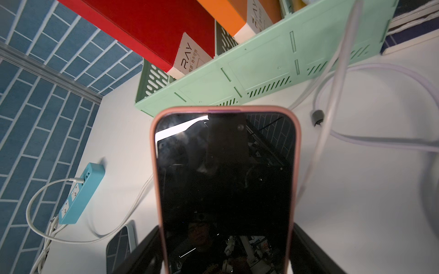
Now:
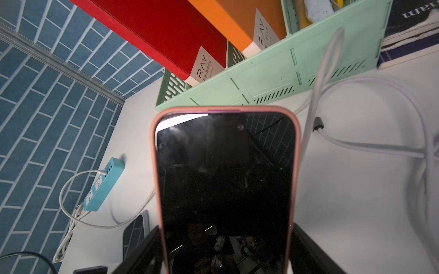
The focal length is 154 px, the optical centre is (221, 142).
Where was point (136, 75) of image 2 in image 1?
[113, 70]
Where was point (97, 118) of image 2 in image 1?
[71, 119]
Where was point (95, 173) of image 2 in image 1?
[71, 181]
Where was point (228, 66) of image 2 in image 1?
[217, 54]
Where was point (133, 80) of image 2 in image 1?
[110, 75]
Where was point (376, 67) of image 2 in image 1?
[380, 53]
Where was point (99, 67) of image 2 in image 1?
[68, 61]
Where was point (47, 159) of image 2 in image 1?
[11, 169]
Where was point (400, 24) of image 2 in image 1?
[407, 3]
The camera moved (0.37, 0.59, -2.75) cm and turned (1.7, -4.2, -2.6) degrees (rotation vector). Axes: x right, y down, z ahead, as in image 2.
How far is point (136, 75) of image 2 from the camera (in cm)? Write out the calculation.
Match in image 1: (113, 70)
Lens distortion: small, but non-square pixels can throw off triangulation
Estimated depth ≈ 61.5 cm
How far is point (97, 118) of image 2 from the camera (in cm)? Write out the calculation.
Match in image 1: (71, 119)
Lens distortion: small
Corrected for the turn = (71, 119) rotated by (-1.7, 4.2, 2.6) degrees = (93, 119)
Shift in x = 93 − 97 = -4 px, too small to triangulate
Estimated depth ≈ 66.6 cm
